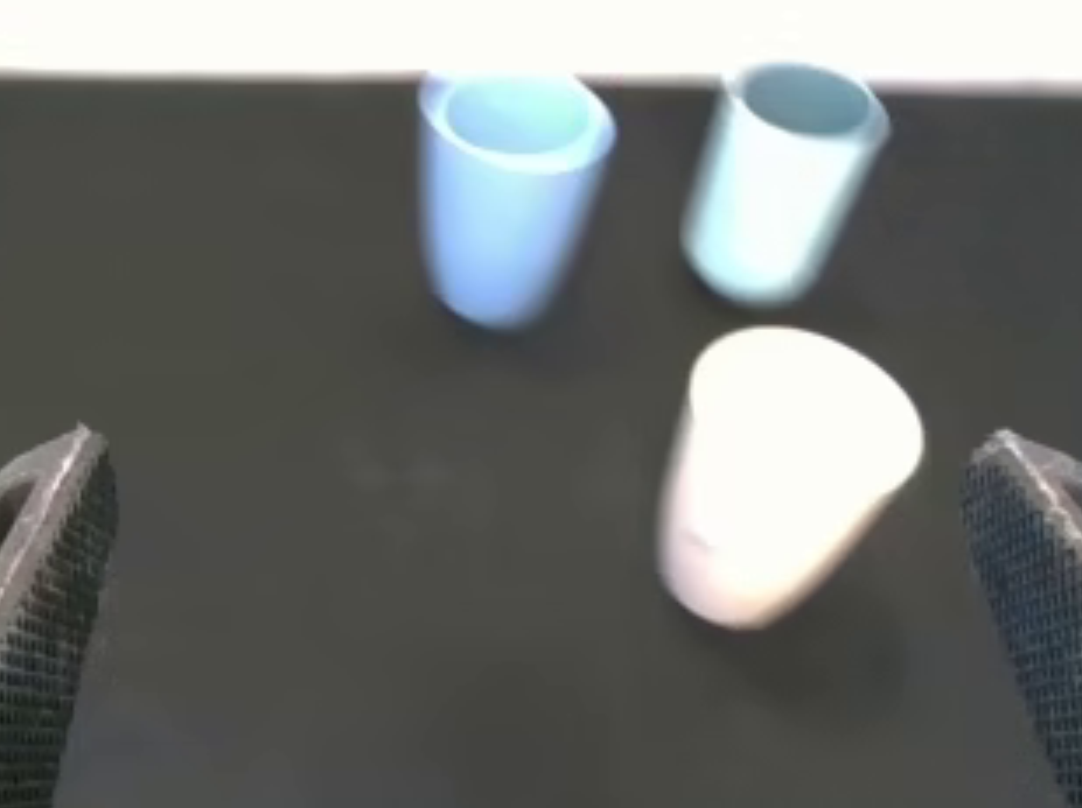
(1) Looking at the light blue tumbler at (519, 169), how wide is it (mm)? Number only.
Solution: 72
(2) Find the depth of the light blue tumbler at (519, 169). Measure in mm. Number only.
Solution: 463
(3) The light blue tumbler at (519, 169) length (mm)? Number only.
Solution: 112
